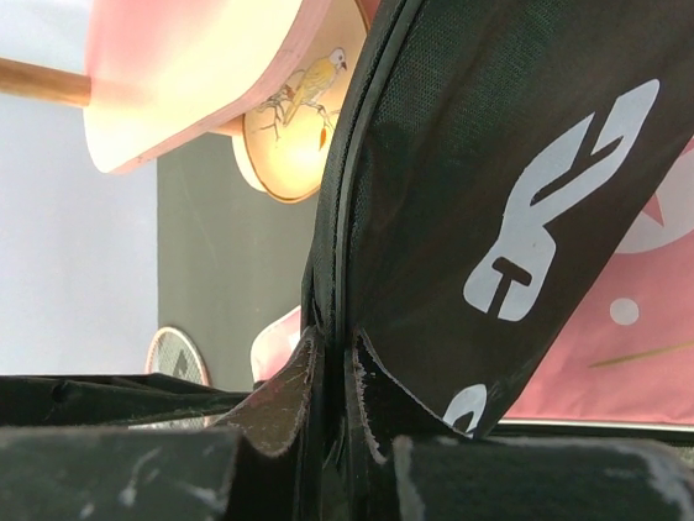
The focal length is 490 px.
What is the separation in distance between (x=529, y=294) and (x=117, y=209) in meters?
0.818

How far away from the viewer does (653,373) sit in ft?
0.868

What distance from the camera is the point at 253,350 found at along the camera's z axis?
57.3 centimetres

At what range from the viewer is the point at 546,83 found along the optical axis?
165 millimetres

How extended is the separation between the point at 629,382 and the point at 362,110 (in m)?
0.248

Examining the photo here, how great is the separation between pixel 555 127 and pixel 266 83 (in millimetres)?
135

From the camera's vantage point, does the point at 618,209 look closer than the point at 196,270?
Yes

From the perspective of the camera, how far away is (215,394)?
211 mm

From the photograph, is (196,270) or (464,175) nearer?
(464,175)

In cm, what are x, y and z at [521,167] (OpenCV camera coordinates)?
(6.5, -3.5, 18.1)

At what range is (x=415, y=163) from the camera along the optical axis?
0.144 metres

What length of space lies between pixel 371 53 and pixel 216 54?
180 millimetres

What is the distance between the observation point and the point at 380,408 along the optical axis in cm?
8.5

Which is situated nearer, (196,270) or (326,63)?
(326,63)

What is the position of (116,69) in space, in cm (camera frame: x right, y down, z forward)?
(-19.0, -15.7, 40.1)

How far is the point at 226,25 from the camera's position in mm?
254

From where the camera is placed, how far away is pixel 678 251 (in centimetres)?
25.7

